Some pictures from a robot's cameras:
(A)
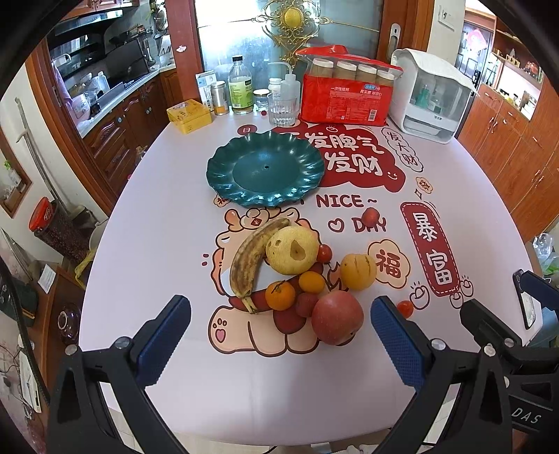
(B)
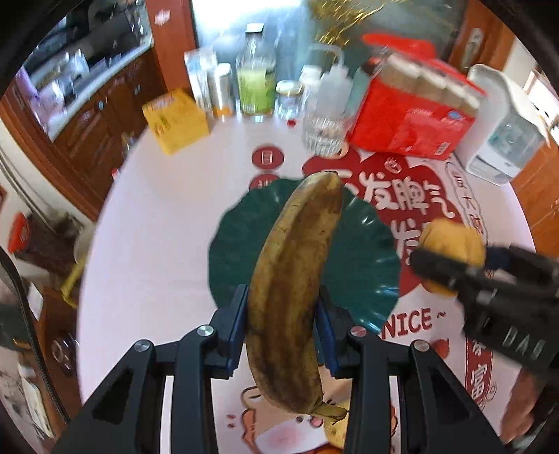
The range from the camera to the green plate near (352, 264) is 26.7 centimetres.
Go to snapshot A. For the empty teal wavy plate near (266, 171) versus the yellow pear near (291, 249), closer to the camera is the yellow pear.
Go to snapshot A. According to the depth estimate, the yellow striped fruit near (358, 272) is 26.6 centimetres from the camera.
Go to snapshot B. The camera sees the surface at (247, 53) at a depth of 27.0 centimetres.
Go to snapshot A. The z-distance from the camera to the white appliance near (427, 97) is 44.8 centimetres.
